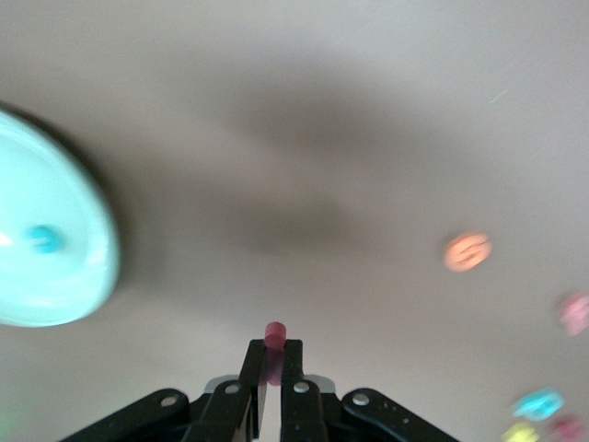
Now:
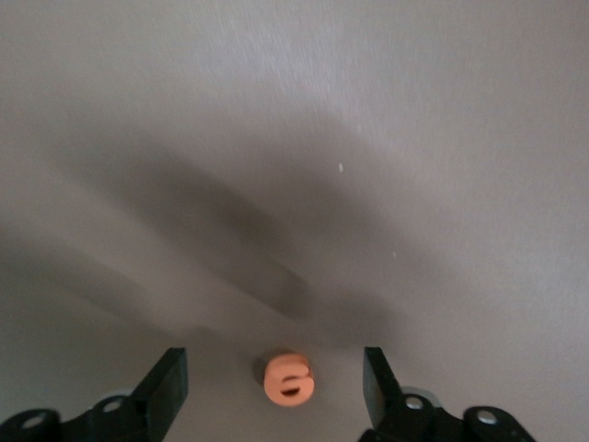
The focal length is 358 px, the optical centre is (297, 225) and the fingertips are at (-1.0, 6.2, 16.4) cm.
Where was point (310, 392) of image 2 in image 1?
[487, 254]
